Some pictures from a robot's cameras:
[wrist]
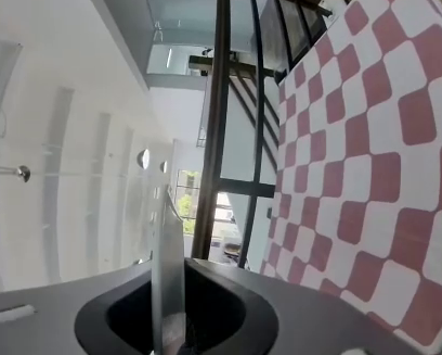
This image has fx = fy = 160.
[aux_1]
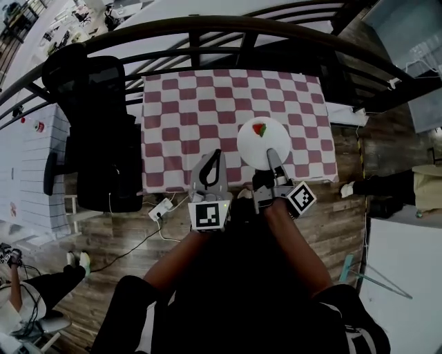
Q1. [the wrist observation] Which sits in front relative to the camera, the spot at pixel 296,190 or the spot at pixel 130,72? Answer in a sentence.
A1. Of the spot at pixel 296,190 and the spot at pixel 130,72, nearest the camera position is the spot at pixel 296,190.

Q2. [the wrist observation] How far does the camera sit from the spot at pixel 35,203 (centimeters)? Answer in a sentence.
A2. The distance from the camera to the spot at pixel 35,203 is 160.7 cm.

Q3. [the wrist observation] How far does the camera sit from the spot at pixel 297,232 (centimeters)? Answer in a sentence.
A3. Seen from the camera, the spot at pixel 297,232 lies at a depth of 47.4 cm.

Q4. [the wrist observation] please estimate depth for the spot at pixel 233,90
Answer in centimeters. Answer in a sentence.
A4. The estimated depth of the spot at pixel 233,90 from the camera is 221.6 cm.

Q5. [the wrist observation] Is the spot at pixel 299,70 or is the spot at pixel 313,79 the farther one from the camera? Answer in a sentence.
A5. Depth comparison of the spot at pixel 299,70 and the spot at pixel 313,79: the farther is the spot at pixel 299,70.

